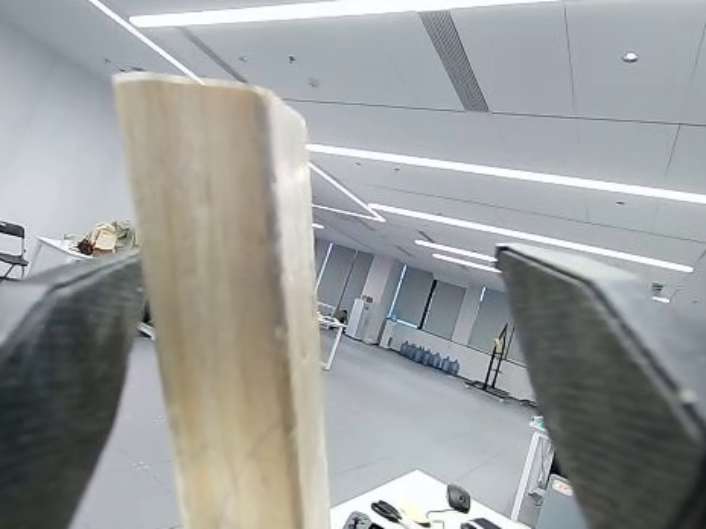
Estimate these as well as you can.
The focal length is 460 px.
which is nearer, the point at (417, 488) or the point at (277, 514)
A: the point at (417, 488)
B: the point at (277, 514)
B: the point at (277, 514)
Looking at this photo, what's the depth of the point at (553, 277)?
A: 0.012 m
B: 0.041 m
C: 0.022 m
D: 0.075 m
D: 0.075 m
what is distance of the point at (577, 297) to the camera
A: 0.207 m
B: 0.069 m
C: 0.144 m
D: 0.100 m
B: 0.069 m
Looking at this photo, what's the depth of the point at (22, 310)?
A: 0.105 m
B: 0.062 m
B: 0.062 m
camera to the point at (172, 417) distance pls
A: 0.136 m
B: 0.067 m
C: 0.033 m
B: 0.067 m
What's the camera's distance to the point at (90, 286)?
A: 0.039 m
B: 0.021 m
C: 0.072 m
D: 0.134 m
C: 0.072 m
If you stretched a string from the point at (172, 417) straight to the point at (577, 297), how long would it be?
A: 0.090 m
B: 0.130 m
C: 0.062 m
C: 0.062 m
